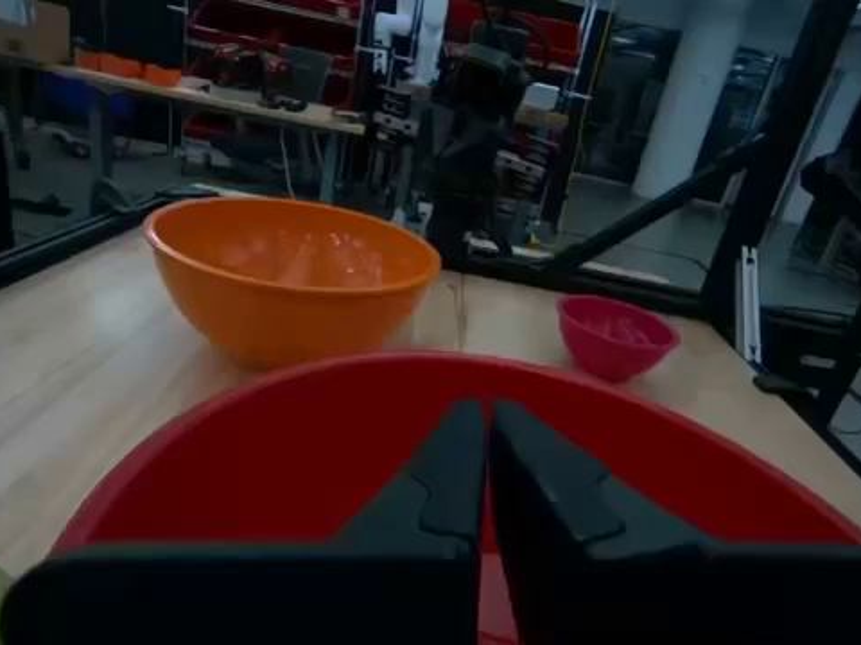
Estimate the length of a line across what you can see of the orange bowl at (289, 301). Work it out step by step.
Actual size: about 17.7 cm
Opposite edges: (165, 283), (427, 283)
Size in pixels = 427 - 165 = 262 px
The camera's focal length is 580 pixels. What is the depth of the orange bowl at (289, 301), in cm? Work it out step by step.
Depth = focal length * actual size / size in pixels = 580 * 17.7 / 262 = 39.2 cm
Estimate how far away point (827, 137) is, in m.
5.140
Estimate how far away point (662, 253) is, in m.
4.479
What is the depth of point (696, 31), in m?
4.873
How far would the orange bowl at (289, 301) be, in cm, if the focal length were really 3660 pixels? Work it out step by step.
Depth = focal length * actual size / size in pixels = 3660 * 17.7 / 262 = 247.3 cm
